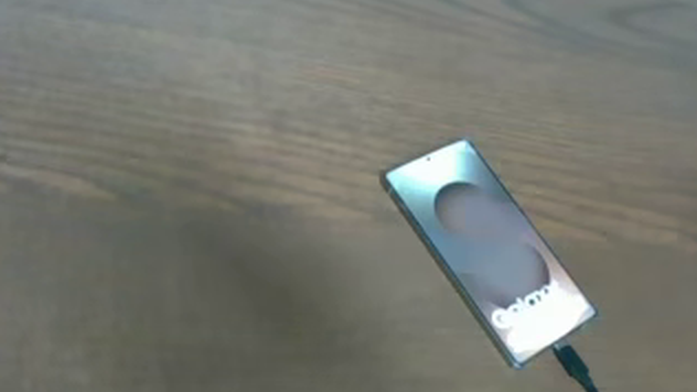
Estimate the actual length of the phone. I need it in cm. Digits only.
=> 15.8
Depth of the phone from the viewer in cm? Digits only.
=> 48.9
